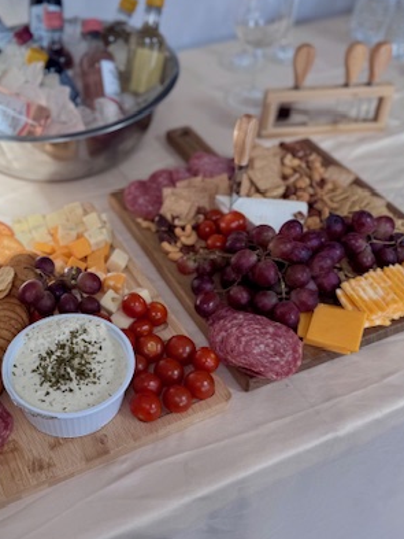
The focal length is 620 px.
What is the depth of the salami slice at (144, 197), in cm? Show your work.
Edge pixels: (142, 179), (142, 219)
Physical size ≈ 7.2 cm
Size in the image = 219 − 179 = 40 px
Distance = focal length × physical size / size in the image = 620 × 7.2 / 40 = 111.6 cm
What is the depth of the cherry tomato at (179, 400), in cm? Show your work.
Edge pixels: (162, 399), (193, 399)
Physical size ≈ 4.0 cm
Size in the image = 193 − 162 = 31 px
Distance = focal length × physical size / size in the image = 620 × 4.0 / 31 = 80.0 cm
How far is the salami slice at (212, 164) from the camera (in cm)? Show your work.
Edge pixels: (187, 162), (232, 167)
Physical size ≈ 8.7 cm
Size in the image = √((232 − 187)² + (167 − 162)²) = 45 px
Distance = focal length × physical size / size in the image = 620 × 8.7 / 45 = 119.9 cm
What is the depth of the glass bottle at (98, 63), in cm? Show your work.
Edge pixels: (83, 21), (94, 106)
Physical size ≈ 17.0 cm
Size in the image = √((94 − 83)² + (106 − 21)²) = 86 px
Distance = focal length × physical size / size in the image = 620 × 17.0 / 86 = 122.6 cm
